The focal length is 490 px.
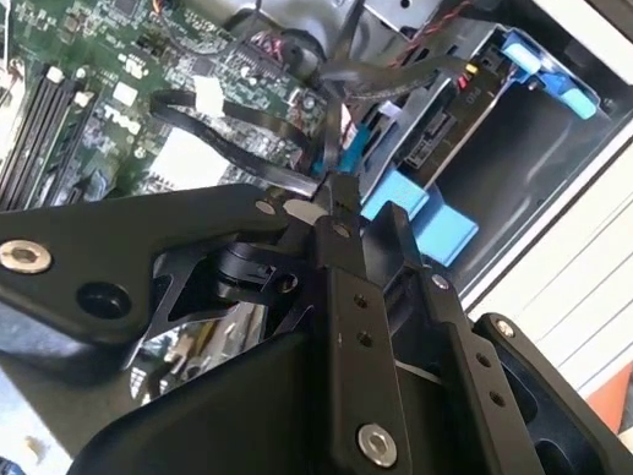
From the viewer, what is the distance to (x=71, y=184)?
36.3 centimetres

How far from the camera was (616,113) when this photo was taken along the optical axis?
0.649ft

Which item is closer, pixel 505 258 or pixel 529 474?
pixel 529 474

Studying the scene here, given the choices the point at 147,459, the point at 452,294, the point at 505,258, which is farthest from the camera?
the point at 505,258

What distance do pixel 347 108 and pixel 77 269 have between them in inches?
9.37

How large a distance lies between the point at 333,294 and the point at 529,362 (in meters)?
0.049

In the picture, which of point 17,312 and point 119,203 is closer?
point 17,312

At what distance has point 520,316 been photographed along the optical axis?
43.5 cm

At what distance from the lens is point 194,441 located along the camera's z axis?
0.062 meters

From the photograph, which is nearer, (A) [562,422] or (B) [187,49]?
(A) [562,422]

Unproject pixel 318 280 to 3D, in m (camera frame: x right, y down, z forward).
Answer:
(0.001, 0.009, 0.098)

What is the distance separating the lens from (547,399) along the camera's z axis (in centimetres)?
9.7

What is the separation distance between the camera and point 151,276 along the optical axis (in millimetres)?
78

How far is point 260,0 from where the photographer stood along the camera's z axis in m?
0.293

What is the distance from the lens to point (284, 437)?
0.224ft

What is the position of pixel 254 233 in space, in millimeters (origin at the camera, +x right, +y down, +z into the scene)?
(-13, -1, 105)

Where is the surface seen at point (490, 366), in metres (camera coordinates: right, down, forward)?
(0.033, 0.025, 0.090)

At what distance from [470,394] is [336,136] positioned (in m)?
0.175

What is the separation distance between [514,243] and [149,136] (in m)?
0.257

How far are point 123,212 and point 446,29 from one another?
0.683 feet

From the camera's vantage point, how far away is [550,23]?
0.187 meters

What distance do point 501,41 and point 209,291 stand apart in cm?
16.2

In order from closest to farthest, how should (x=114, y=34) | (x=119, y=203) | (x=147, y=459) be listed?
(x=147, y=459)
(x=119, y=203)
(x=114, y=34)
